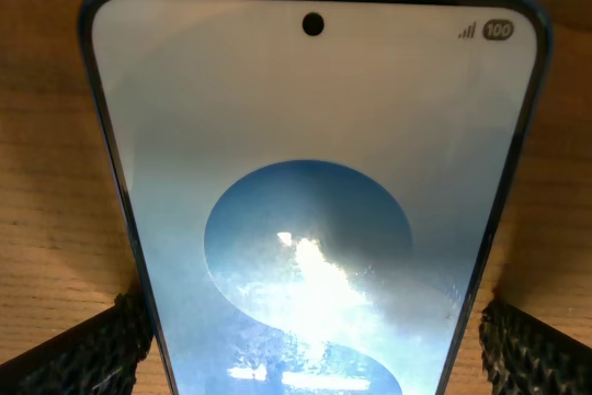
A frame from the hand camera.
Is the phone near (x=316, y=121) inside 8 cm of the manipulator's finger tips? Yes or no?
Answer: yes
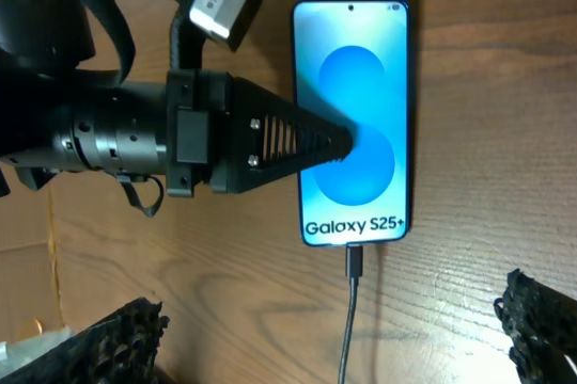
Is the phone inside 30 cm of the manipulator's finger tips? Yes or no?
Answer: yes
